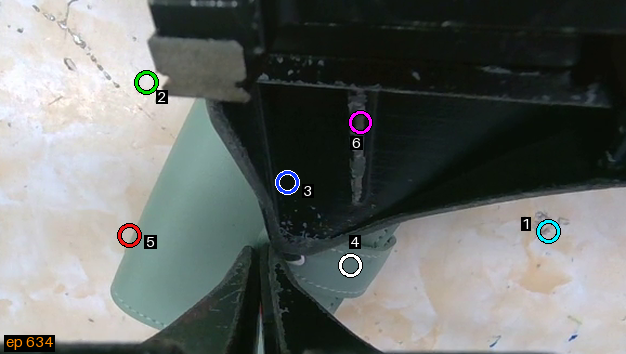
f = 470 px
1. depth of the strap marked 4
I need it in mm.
approximately 149 mm
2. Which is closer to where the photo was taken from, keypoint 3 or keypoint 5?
keypoint 3
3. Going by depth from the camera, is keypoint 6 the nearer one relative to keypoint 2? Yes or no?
yes
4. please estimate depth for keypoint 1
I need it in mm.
approximately 183 mm
